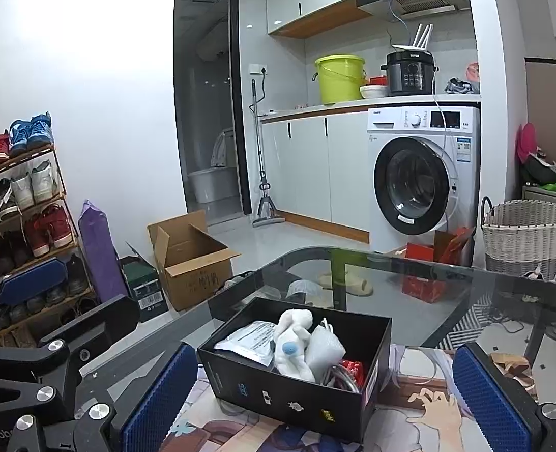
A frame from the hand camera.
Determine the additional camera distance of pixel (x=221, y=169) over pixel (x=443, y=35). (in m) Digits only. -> 1.51
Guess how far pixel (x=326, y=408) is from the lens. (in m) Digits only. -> 0.23
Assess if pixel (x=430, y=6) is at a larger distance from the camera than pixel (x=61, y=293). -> yes
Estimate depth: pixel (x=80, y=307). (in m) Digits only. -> 1.18
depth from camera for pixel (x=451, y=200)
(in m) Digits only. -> 1.21
